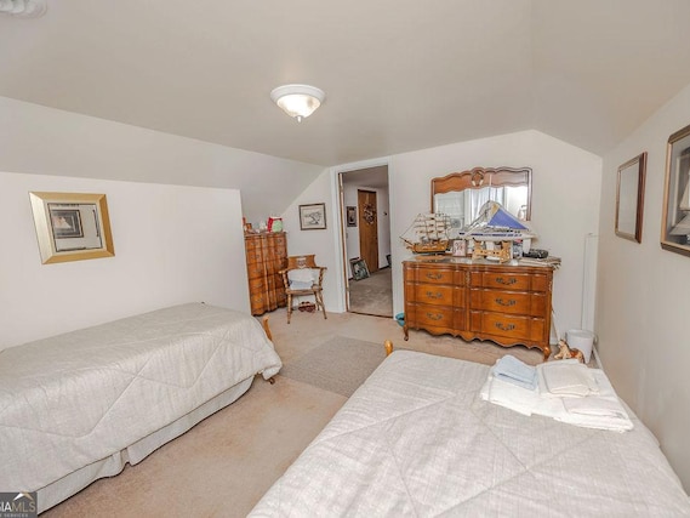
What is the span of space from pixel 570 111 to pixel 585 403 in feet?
6.39

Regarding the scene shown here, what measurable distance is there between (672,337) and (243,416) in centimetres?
252

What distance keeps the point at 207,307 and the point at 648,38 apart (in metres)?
3.23

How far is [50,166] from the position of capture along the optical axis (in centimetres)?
224

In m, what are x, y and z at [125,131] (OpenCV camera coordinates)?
(-1.67, -0.97, 2.25)

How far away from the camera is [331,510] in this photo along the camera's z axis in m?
0.81

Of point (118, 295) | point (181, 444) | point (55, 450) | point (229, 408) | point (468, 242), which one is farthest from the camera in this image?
point (468, 242)

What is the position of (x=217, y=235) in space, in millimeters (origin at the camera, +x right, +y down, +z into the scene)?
(-1604, -290, 3715)

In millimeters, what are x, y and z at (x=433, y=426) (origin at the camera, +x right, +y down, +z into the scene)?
(337, 636, 1111)

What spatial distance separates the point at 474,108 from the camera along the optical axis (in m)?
2.26

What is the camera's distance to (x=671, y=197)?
1288mm

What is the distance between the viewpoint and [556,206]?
116 inches

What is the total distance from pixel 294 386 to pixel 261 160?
2521mm

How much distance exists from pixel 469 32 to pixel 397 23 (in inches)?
13.6

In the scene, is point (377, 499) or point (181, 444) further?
point (181, 444)

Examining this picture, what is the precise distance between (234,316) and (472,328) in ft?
7.49

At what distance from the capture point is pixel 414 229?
12.0 ft

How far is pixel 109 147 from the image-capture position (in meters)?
2.32

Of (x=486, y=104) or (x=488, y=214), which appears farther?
(x=488, y=214)

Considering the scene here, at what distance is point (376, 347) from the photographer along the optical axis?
320cm

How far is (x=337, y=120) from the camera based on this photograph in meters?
2.40

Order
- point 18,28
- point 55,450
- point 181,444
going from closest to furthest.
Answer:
1. point 18,28
2. point 55,450
3. point 181,444

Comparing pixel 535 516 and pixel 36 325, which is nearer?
pixel 535 516
